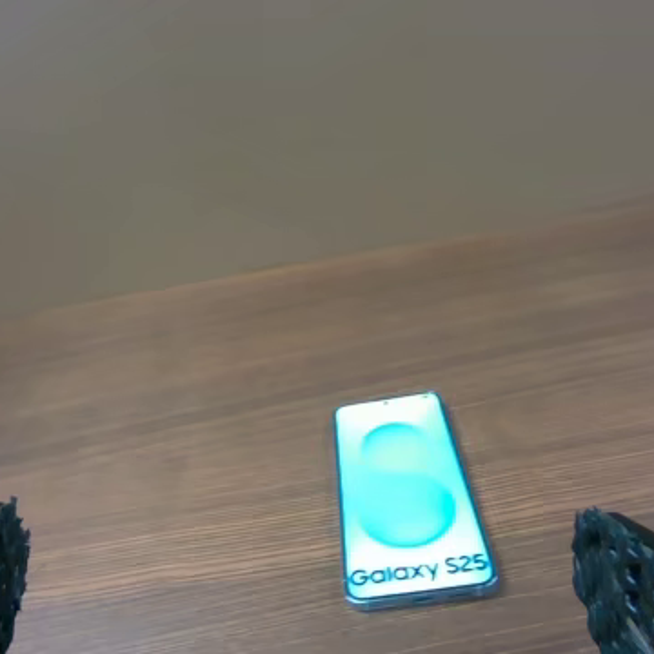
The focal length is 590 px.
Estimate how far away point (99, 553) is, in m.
0.32
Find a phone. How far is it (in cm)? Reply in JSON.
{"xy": [416, 553], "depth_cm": 28.4}
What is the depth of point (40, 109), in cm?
53.3
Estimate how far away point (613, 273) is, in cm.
49.5
